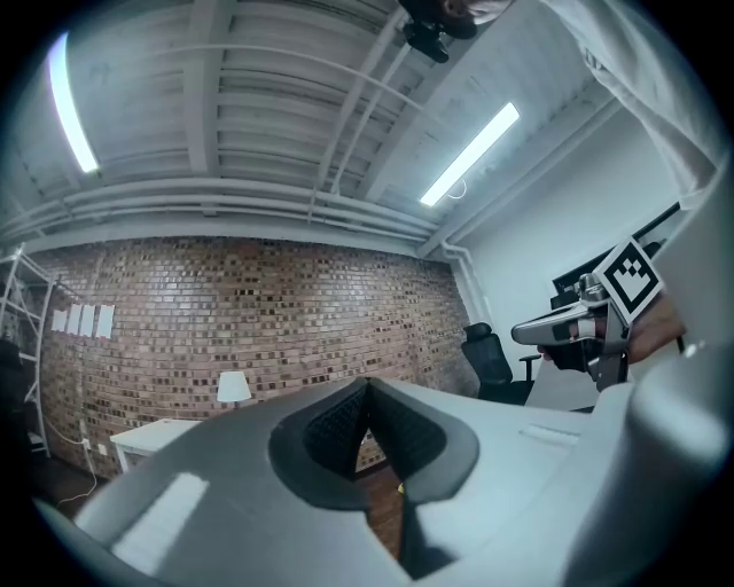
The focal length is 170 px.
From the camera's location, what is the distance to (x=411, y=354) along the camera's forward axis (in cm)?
183.3

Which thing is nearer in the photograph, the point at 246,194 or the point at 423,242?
the point at 246,194

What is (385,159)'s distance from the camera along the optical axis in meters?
1.420

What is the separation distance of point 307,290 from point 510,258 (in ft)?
8.735

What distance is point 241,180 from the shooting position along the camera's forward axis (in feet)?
3.772

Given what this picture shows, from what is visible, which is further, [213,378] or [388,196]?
[388,196]

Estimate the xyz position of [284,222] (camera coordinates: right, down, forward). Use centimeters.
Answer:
(-92.9, -77.6, 181.4)

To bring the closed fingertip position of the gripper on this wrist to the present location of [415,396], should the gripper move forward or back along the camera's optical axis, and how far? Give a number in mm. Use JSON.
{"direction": "back", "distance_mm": 27}

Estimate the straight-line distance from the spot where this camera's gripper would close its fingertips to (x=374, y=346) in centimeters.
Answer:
165.3

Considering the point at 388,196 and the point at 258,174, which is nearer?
the point at 258,174

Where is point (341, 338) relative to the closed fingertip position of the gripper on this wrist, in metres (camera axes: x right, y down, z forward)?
(-0.238, 0.395, 1.454)

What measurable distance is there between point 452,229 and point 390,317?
1449 mm

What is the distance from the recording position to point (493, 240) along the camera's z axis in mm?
2217

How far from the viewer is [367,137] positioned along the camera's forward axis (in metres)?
1.412

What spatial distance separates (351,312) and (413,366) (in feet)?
2.979

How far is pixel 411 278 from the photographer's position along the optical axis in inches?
93.39

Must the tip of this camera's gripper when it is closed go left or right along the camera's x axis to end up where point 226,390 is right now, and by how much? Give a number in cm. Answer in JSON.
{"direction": "left", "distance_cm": 82.1}

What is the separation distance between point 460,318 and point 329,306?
206.8 cm

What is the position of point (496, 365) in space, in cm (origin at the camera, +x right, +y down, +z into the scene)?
(131.0, 75.6, 143.0)

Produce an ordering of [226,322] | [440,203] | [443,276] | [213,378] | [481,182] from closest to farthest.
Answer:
[213,378] → [226,322] → [481,182] → [440,203] → [443,276]

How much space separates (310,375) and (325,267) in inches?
42.12

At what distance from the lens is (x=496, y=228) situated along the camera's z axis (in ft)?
7.123

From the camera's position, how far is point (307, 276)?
1671mm

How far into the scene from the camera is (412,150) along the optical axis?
1329 millimetres

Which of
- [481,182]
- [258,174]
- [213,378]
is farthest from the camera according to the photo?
[481,182]

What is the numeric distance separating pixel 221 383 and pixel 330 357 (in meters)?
0.866

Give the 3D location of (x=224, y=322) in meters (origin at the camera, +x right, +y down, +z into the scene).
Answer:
(-1.138, 0.261, 1.156)
